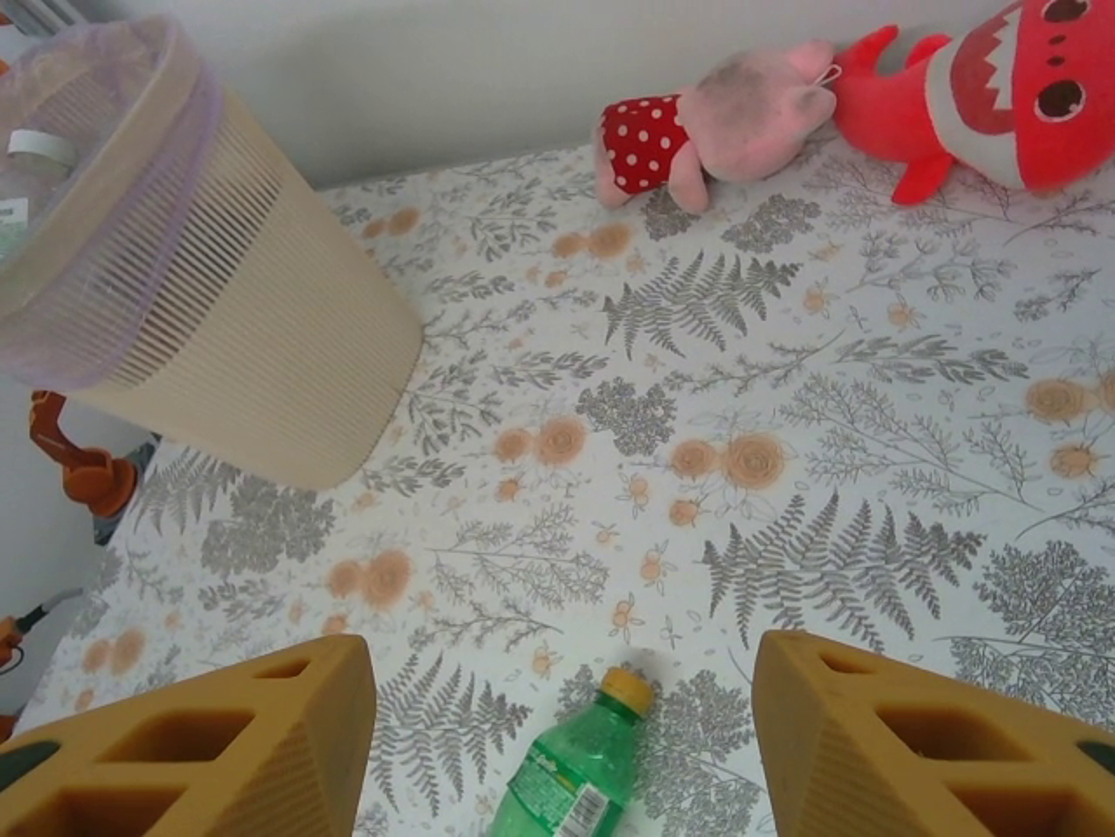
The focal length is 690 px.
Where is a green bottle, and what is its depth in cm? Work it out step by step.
Location: (570, 785)
Edge pixels: (533, 741), (630, 787)
Size in the image = √((630 - 533)² + (787 - 741)²) = 107 px
True size ≈ 5.8 cm
Distance from the camera = focal length · true size / size in the image = 690 · 5.8 / 107 = 37.4 cm
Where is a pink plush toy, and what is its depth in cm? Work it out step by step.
Location: (737, 126)
Edge pixels: (596, 182), (827, 90)
Size in the image = √((827 - 596)² + (182 - 90)²) = 249 px
True size ≈ 19.4 cm
Distance from the camera = focal length · true size / size in the image = 690 · 19.4 / 249 = 53.8 cm
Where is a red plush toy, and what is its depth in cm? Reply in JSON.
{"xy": [1013, 100], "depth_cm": 41.1}
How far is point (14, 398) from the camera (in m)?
0.692
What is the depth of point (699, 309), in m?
0.531
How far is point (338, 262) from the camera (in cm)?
53.9
